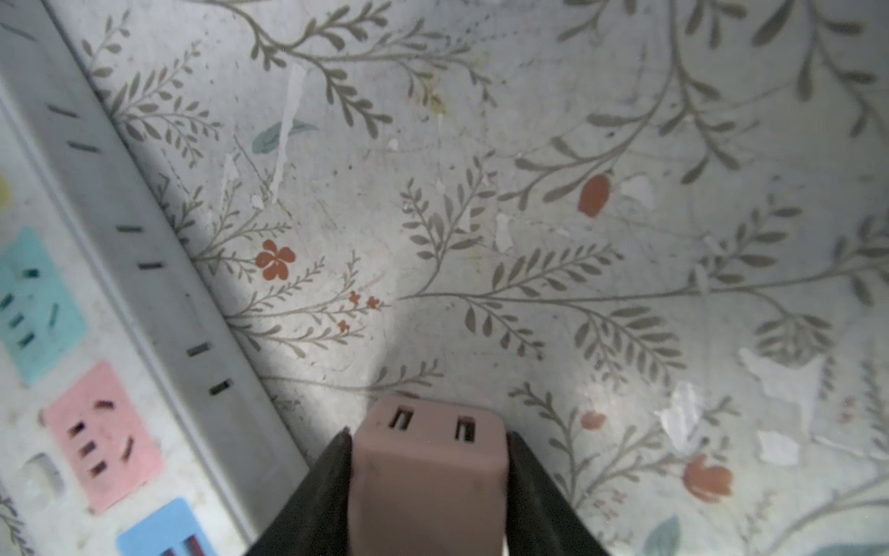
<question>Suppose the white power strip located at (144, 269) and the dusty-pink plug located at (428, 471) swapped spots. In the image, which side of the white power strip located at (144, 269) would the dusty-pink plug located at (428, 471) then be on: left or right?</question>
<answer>left</answer>
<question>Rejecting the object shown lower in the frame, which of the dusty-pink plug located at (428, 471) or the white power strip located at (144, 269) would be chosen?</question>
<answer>the white power strip</answer>
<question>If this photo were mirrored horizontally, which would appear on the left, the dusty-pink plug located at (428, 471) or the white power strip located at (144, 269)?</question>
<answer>the dusty-pink plug</answer>
